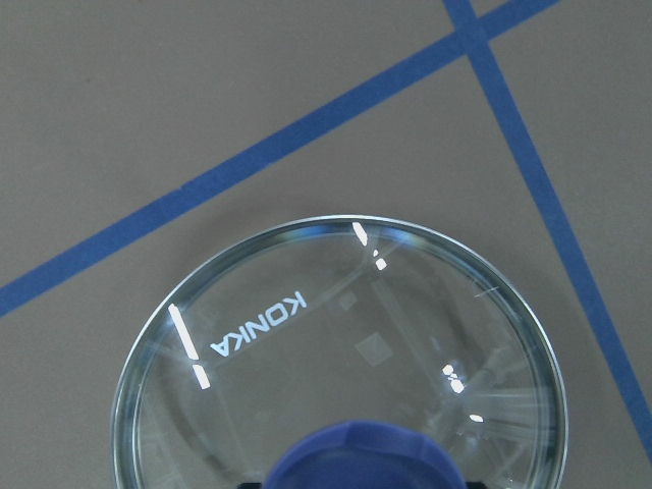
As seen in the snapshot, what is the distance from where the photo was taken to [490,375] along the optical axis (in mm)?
210

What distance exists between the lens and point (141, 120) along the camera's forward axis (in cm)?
18.6

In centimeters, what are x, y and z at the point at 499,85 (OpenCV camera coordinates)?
(7.3, -6.8, 19.8)

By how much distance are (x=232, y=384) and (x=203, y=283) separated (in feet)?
0.153

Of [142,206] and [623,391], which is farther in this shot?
[623,391]

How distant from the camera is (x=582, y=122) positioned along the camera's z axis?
204mm

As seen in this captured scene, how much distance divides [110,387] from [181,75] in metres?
0.134

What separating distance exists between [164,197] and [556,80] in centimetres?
17.1

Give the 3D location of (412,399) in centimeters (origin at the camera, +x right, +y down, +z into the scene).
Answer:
(3.9, 6.9, 21.3)

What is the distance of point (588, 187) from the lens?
0.209m

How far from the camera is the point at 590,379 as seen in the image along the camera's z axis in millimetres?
225

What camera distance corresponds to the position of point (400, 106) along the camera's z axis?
19.5 centimetres

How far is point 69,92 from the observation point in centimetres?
18.1

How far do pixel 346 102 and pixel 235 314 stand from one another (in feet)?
0.326

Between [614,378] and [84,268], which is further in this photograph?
[614,378]

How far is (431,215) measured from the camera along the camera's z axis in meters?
0.204

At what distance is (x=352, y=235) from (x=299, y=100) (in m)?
0.059

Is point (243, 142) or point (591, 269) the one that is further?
point (591, 269)

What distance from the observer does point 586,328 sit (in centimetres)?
22.1

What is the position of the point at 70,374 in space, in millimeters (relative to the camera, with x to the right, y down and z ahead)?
(-109, 54, 201)

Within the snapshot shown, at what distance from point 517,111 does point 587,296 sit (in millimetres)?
92
